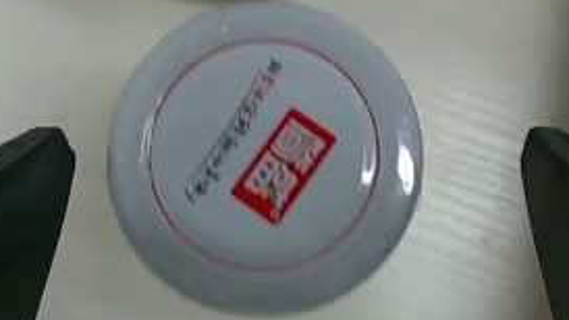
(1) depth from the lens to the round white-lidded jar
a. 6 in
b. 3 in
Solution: a
